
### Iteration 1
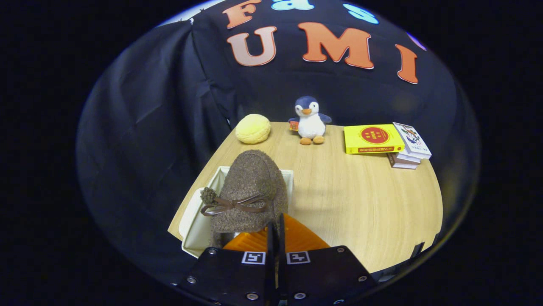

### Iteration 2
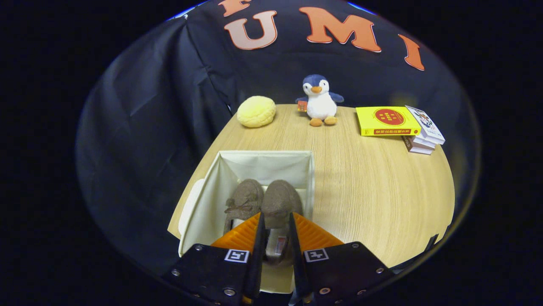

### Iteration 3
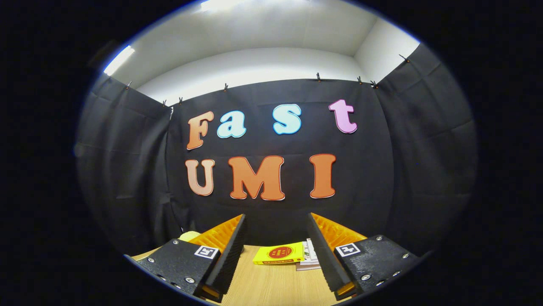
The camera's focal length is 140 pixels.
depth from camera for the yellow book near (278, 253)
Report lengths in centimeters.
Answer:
55.6
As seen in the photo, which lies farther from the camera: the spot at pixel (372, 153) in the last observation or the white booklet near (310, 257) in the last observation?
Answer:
spot at pixel (372, 153) in the last observation
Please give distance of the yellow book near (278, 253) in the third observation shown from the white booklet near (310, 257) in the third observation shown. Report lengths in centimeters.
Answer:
16.6
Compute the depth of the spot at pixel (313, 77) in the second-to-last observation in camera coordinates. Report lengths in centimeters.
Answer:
41.3
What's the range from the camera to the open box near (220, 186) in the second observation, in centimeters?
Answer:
27.3
